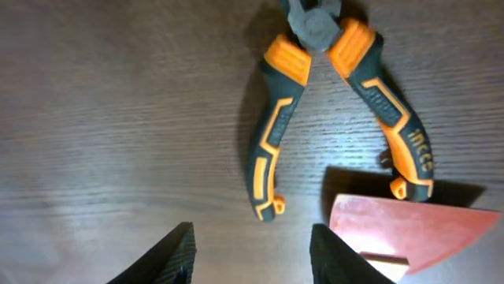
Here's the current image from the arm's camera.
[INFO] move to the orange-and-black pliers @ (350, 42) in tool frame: 4 centimetres right, 6 centimetres up and 3 centimetres forward.
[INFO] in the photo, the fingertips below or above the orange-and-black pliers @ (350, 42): Below.
